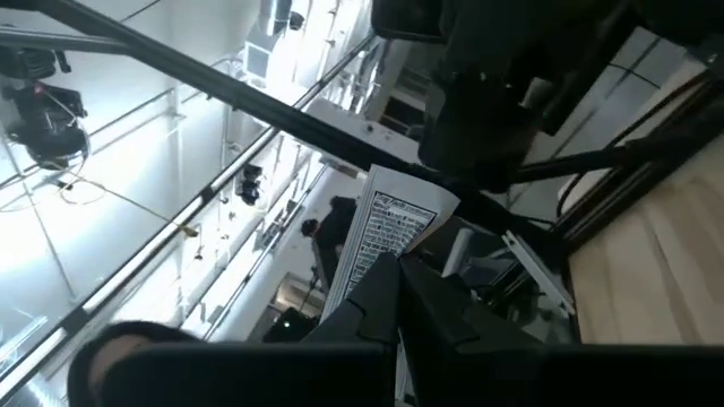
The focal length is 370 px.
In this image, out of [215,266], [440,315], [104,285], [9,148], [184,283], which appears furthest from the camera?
[215,266]

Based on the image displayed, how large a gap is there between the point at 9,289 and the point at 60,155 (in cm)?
117.9

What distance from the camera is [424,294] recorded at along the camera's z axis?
7.7 cm

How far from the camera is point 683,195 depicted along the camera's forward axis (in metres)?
0.435

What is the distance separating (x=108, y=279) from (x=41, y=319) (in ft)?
1.868

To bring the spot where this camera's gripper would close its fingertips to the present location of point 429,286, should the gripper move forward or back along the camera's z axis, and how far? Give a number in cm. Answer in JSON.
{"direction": "back", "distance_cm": 2.8}

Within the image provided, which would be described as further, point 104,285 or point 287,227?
point 287,227

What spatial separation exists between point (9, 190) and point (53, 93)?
75.9 cm

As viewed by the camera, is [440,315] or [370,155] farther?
[370,155]

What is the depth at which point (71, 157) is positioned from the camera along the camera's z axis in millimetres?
2668

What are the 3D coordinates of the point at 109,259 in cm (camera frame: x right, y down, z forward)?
(-252.3, 53.4, 358.3)

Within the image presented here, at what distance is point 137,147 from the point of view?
10.831ft

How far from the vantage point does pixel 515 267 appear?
27.59 inches

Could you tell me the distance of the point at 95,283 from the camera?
3549 mm

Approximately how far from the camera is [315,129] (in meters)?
0.563

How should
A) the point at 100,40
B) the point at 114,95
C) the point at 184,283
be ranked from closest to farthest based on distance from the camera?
the point at 100,40
the point at 114,95
the point at 184,283

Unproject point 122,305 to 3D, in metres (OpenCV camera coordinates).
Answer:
(-2.534, 1.052, 3.800)

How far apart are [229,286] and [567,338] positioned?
5.100 meters

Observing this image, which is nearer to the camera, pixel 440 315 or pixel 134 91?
pixel 440 315

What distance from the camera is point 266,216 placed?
5.247 m

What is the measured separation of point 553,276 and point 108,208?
3.795m

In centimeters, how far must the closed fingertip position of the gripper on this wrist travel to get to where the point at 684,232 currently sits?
46.2

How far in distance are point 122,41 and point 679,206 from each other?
77.0 centimetres

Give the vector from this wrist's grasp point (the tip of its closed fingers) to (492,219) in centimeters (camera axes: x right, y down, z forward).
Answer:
(20.0, 0.5, 49.2)

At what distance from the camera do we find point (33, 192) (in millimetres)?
2619

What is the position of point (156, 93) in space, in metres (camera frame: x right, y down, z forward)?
(-1.855, -1.000, 3.241)

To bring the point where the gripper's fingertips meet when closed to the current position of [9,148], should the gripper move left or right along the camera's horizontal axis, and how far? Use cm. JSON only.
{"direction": "left", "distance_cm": 231.6}
